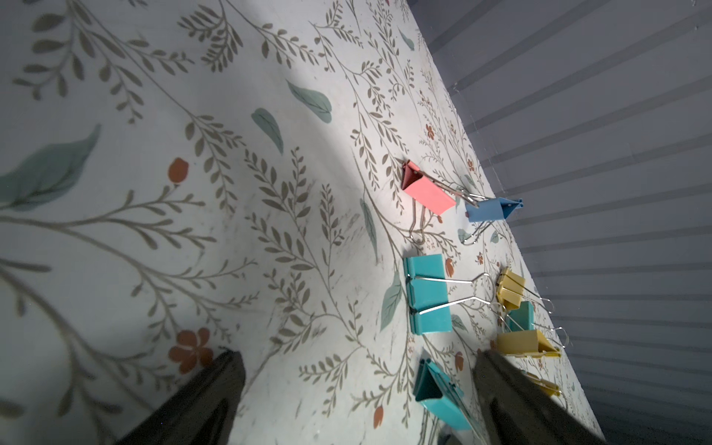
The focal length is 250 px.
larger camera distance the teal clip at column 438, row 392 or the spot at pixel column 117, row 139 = The teal clip at column 438, row 392.
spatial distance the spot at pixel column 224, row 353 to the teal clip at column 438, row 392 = 13.8 cm.
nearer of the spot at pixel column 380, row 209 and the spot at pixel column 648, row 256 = The spot at pixel column 380, row 209.
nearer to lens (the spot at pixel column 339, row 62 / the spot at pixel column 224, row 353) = The spot at pixel column 224, row 353.
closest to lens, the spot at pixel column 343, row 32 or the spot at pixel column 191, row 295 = The spot at pixel column 191, row 295.
